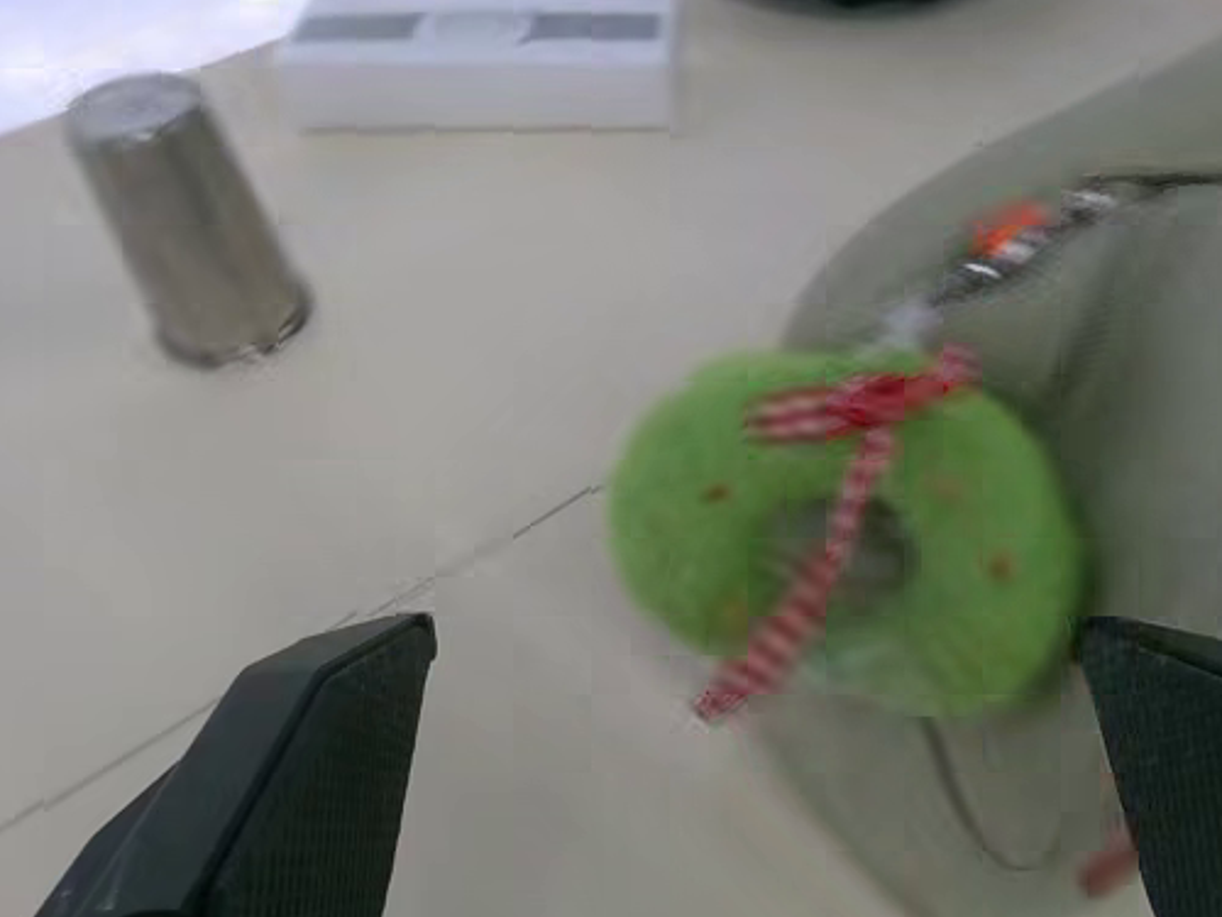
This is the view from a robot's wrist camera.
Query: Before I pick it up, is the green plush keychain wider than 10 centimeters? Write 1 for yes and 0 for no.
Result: 0
